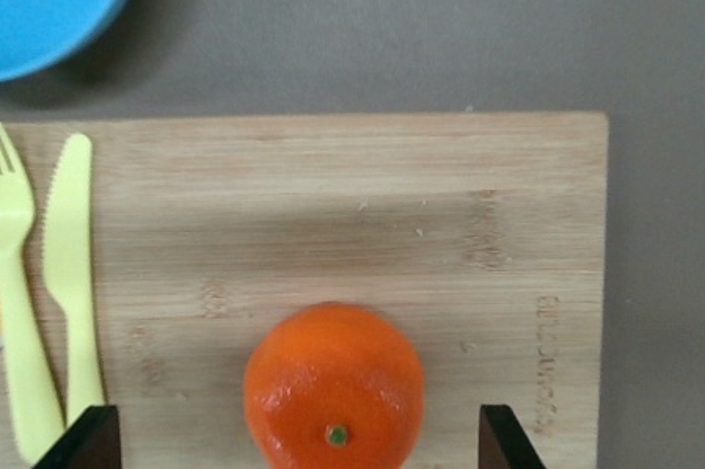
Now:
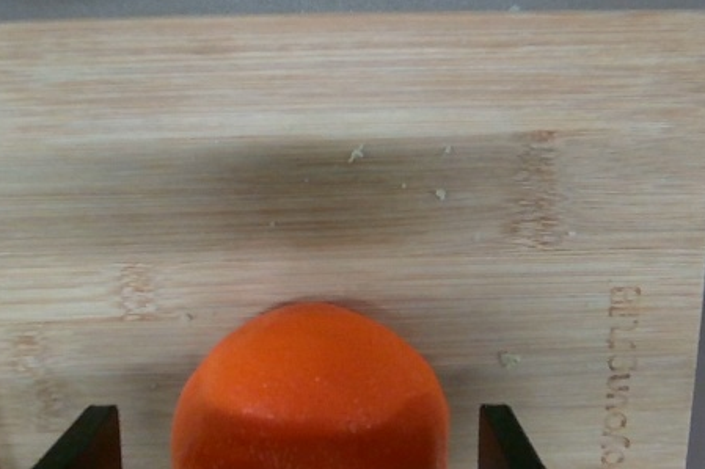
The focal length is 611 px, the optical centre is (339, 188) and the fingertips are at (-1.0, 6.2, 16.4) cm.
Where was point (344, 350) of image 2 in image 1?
[356, 331]
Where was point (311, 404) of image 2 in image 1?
[335, 362]
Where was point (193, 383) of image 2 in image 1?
[257, 352]
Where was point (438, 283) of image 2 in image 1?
[419, 292]
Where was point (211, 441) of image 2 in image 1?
[270, 384]
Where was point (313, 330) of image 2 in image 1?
[335, 319]
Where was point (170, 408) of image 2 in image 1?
[234, 379]
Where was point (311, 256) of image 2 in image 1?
[333, 273]
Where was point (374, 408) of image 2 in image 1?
[376, 368]
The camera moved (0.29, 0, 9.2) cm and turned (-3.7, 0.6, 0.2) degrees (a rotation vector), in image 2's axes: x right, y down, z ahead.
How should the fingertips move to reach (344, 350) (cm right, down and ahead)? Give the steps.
Same point in image 1: (356, 331)
Lens distortion: small
Without the rotation = (356, 331) rotated by (3.7, -0.6, -0.2) degrees = (350, 290)
Shift in y = 290 − 350 = -60 px
Pixels from centre = 290 − 188 = 102 px
Depth = (focal length × move down − pixels from centre × move ahead) / shift = (611 × 0 − 102 × 9.2) / (-60) = (0 − 938.4) / (-60) = -938.4 / (-60) = 15.6 cm
Right of the camera = (x − centre x) × depth / focal length = (344 − 339) × 15.6 / 611 = 0.1 cm
Down from the camera = (y − centre y) × depth / focal length = (350 − 188) × 15.6 / 611 = 4.1 cm
From the fingertips = (right, down, depth) − fingertips = (0.1, 4.1, 15.6) − (-1.0, 6.2, 16.4) = (1.1, -2.1, -0.8) cm
Between the fingers? no
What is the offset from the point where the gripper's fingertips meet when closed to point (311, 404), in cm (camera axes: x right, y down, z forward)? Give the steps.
Same point in image 1: (335, 362)
Lens distortion: small
Without the rotation = (335, 362) rotated by (3.7, -0.6, -0.2) degrees = (329, 320)
Shift in y = 320 − 404 = -84 px
Pixels from centre = 320 − 188 = 132 px
Depth = (focal length × move down − pixels from centre × move ahead) / shift = (611 × 0 − 132 × 9.2) / (-84) = (0 − 1214.4) / (-84) = -1214.4 / (-84) = 14.5 cm
Right of the camera = (x − centre x) × depth / focal length = (311 − 339) × 14.5 / 611 = -0.7 cm
Down from the camera = (y − centre y) × depth / focal length = (404 − 188) × 14.5 / 611 = 5.1 cm
From the fingertips = (right, down, depth) − fingertips = (-0.7, 5.1, 14.5) − (-1.0, 6.2, 16.4) = (0.3, -1.1, -1.9) cm
Between the fingers? maybe
